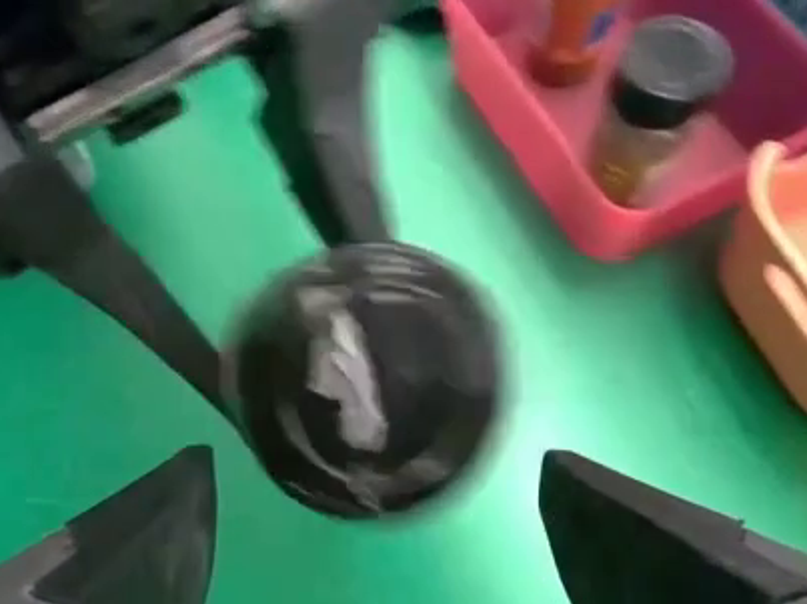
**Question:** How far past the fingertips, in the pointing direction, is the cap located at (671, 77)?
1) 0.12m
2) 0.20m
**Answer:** 2) 0.20m

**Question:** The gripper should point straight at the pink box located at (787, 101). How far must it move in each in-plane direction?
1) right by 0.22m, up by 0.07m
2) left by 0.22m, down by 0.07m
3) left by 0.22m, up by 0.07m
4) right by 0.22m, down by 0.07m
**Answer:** 1) right by 0.22m, up by 0.07m

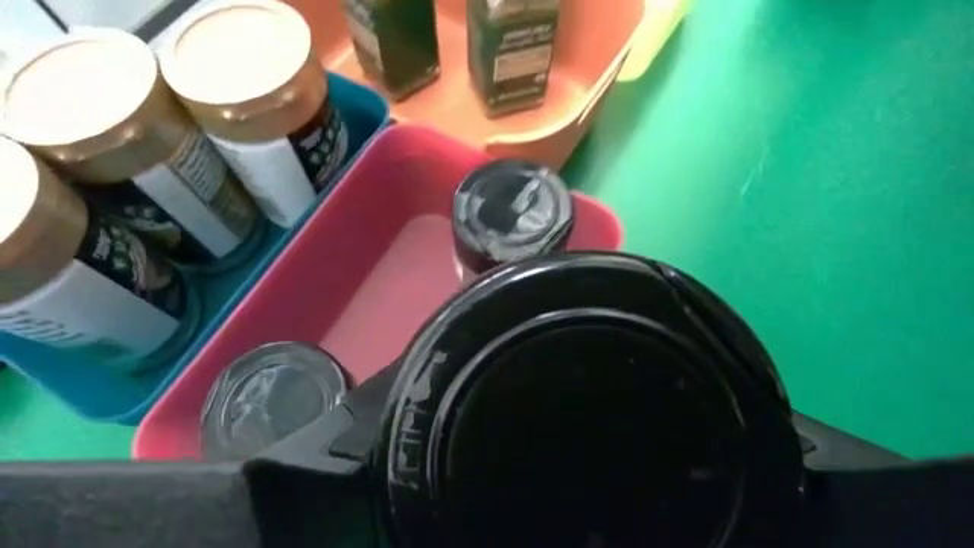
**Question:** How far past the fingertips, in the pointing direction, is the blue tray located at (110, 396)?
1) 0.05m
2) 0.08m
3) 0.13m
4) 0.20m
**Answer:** 2) 0.08m

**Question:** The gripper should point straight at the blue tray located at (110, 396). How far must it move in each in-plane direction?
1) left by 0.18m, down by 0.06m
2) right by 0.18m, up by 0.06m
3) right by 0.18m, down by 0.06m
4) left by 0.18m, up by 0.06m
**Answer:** 1) left by 0.18m, down by 0.06m

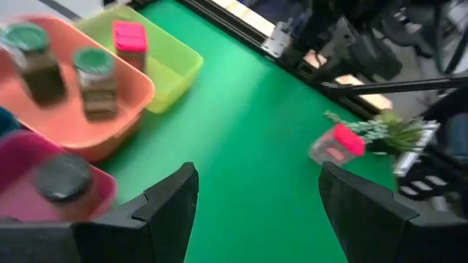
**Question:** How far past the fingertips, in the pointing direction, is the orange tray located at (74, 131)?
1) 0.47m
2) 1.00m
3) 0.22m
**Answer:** 3) 0.22m

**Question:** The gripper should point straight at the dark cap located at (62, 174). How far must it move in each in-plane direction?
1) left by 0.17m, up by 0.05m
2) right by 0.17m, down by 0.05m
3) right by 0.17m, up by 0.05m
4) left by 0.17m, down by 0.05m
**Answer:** 4) left by 0.17m, down by 0.05m

